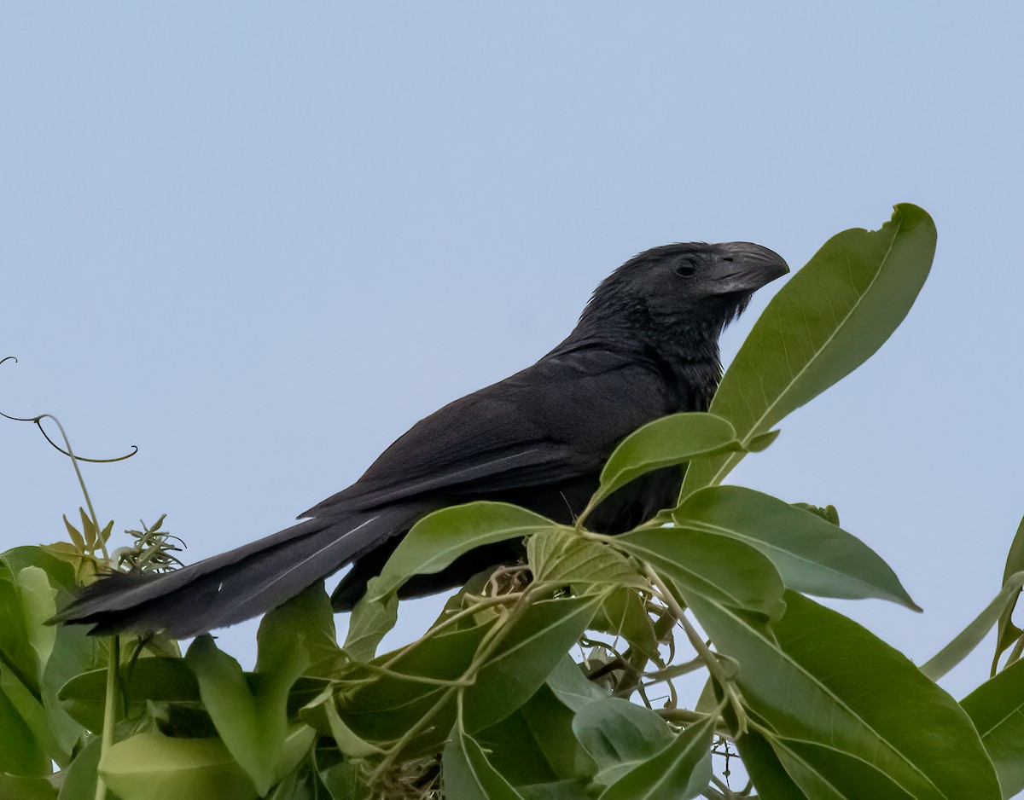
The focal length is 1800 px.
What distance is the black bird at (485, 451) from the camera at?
69.3 cm
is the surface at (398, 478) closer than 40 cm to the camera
no
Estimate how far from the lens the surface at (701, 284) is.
88.3 cm
